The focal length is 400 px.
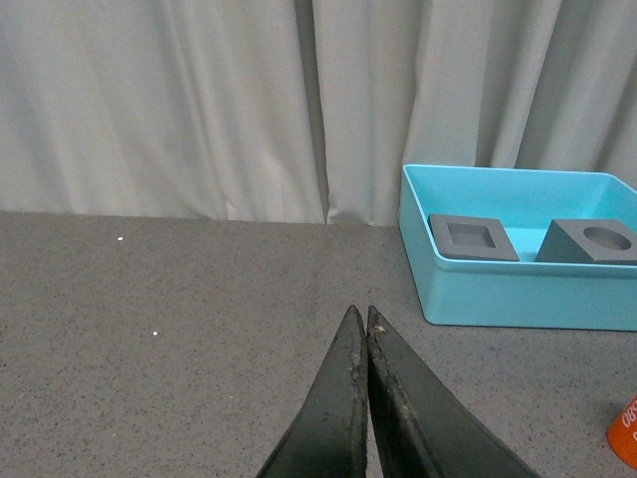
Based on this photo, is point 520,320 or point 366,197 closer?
point 520,320

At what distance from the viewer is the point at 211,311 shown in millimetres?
483

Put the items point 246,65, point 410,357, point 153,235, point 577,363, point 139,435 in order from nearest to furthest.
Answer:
point 410,357
point 139,435
point 577,363
point 246,65
point 153,235

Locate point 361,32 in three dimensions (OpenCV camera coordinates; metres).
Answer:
(0.055, -0.265, 0.491)

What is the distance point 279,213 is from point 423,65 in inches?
12.16

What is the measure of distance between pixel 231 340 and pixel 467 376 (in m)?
0.256

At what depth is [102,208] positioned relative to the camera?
2.194ft

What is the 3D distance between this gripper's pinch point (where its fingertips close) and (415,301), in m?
0.424

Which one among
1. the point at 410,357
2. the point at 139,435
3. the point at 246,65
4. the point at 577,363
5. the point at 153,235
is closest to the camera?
the point at 410,357

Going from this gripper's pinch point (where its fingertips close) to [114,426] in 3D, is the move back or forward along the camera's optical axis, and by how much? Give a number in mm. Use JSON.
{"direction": "forward", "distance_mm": 255}

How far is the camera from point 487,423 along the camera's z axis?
1.204 ft

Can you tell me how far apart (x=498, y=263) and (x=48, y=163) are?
66.5 cm

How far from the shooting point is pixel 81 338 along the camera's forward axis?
442 mm

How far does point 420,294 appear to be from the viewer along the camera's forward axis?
0.495 meters

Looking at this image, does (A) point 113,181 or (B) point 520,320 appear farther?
(A) point 113,181

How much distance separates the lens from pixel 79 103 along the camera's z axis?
568 mm

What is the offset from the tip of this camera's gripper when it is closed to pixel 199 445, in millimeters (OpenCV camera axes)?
(-113, 156, 242)

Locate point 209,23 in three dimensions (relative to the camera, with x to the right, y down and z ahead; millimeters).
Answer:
(-139, -285, 507)

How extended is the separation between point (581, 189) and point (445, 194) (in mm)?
217

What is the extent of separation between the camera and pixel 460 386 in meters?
0.401

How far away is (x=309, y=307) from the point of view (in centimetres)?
49.3

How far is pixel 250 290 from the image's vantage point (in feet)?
1.695

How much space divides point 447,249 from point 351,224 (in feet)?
0.753

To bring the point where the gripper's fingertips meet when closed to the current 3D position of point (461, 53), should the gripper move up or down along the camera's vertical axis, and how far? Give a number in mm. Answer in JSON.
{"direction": "up", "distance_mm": 263}

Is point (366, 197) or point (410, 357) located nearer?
point (410, 357)

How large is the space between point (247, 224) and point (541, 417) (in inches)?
18.72

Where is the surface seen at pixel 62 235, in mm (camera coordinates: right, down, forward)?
(-399, -15, 615)
